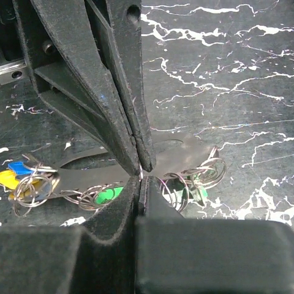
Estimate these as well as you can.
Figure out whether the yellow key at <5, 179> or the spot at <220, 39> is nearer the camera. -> yellow key at <5, 179>
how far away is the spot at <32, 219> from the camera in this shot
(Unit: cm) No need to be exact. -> 22
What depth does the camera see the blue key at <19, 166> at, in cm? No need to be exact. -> 23
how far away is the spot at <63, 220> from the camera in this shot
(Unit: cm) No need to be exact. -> 22
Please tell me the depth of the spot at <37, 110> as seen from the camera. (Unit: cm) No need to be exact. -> 26
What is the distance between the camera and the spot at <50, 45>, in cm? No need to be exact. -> 14
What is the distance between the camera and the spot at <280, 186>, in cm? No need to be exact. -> 24
